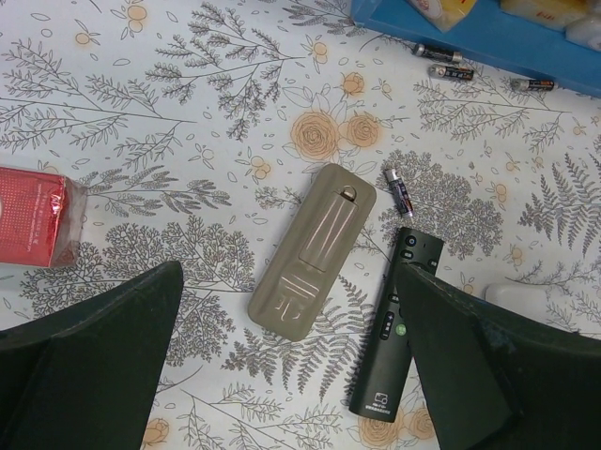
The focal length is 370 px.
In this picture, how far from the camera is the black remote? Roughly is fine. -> I'd say 28 centimeters.
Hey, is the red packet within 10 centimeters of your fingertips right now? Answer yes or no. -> No
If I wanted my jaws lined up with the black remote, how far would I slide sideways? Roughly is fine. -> About 7 centimeters right, I think.
